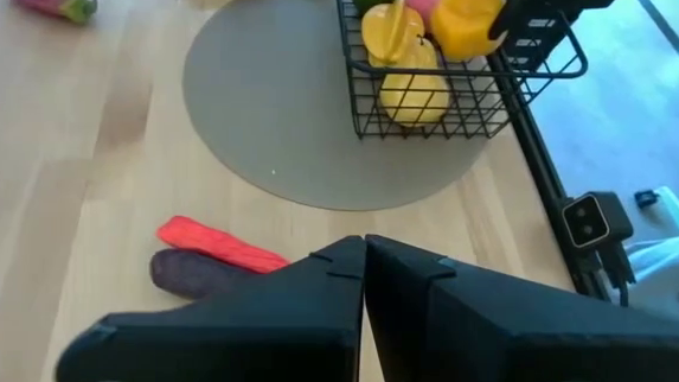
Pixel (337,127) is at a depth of 442 mm.
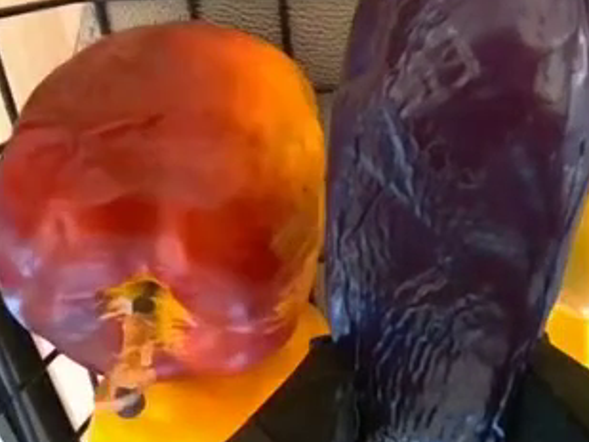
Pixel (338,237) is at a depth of 88 mm.
